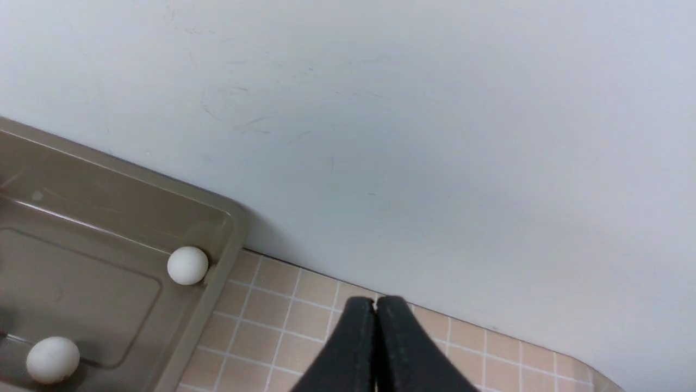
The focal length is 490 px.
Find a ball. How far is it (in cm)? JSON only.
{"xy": [187, 264], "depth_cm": 50.1}
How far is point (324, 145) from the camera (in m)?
0.418
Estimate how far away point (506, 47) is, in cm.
31.5
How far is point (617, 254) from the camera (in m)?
0.455
